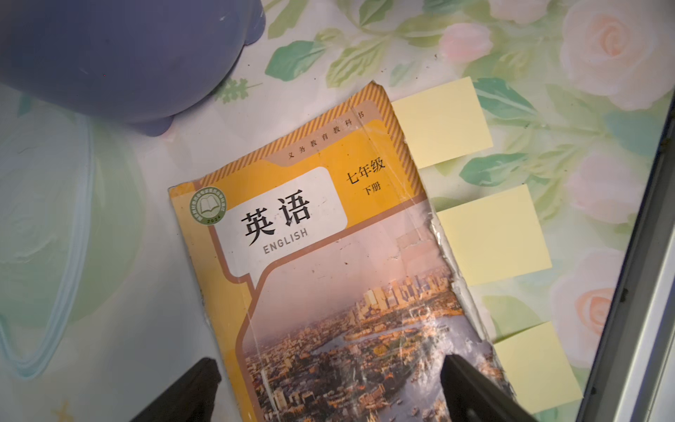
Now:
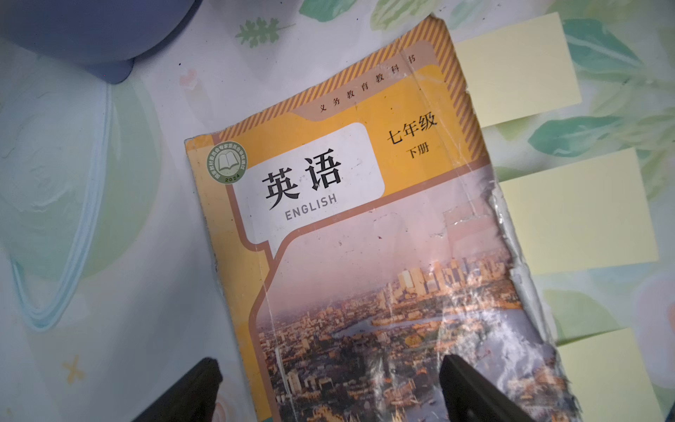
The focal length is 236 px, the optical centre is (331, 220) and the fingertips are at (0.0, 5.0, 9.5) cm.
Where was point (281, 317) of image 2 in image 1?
[265, 341]
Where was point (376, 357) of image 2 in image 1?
[350, 368]
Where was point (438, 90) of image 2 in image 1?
[383, 140]
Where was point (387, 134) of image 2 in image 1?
[346, 176]
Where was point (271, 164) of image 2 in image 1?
[249, 205]
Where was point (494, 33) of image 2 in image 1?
[423, 92]
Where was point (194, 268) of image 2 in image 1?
[180, 304]
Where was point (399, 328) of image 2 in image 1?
[368, 341]
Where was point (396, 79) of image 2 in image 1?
[350, 131]
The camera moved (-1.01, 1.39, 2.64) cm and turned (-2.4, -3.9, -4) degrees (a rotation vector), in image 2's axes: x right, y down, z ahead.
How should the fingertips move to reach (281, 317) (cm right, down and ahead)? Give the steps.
Match in image 1: (265, 341)
Lens distortion: small
With the camera's turn undone = (265, 341) rotated by (2.4, 3.9, 4) degrees = (276, 323)
Disparity in y = 323 − 317 = 6 px, too small to triangulate
Depth by eye ≈ 16.1 cm
Right of the camera ≈ -3.4 cm
Down from the camera ≈ 6.1 cm
From the fingertips = (right, down, depth) − fingertips = (-3.4, 6.1, 16.1) − (0.0, 5.0, 9.5) = (-3.4, 1.1, 6.6) cm
If I closed now, would that point be between the fingertips? no
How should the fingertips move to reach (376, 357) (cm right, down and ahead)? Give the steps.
Match in image 1: (350, 368)
Lens distortion: small
With the camera's turn undone = (350, 368) rotated by (2.4, 3.9, 4) degrees = (356, 357)
Disparity in x = 356 − 376 = -20 px
Pixels from centre = 356 − 331 = 25 px
Depth = (focal length × move right − pixels from centre × move ahead) ÷ disparity = (236 × (-1.01) − 25 × 2.64) ÷ (-20) = (-238.36 − 66) ÷ (-20) = -304.36 ÷ (-20) = 15.2 cm
Right of the camera ≈ 2.9 cm
Down from the camera ≈ 8.2 cm
From the fingertips = (right, down, depth) − fingertips = (2.9, 8.2, 15.2) − (0.0, 5.0, 9.5) = (2.9, 3.2, 5.7) cm
If I closed now, would that point be between the fingertips? no
